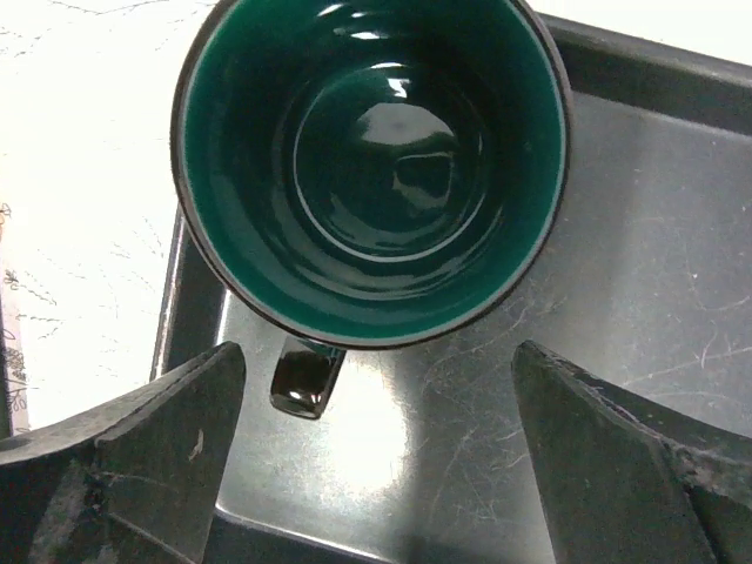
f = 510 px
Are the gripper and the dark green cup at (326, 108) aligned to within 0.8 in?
Nope.
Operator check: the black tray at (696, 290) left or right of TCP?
Aligning the TCP with the black tray at (696, 290) requires a shift to the right.
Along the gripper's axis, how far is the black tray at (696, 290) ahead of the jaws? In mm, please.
Along the tool axis, the black tray at (696, 290) sits beyond the tool tip by 41 mm.
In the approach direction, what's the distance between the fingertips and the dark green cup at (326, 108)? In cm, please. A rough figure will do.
For the fingertips to be even with the dark green cup at (326, 108), the arm must advance 6 cm.
